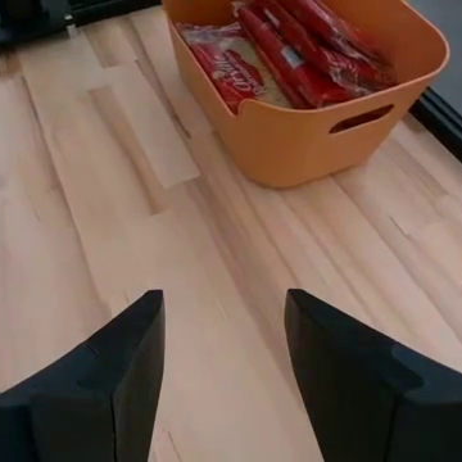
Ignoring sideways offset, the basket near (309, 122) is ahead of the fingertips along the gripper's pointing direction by 22.7 centimetres.
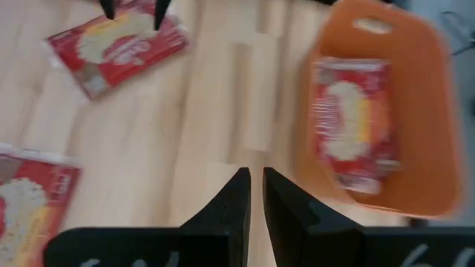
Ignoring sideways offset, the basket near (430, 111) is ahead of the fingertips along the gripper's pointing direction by 23.2 centimetres.
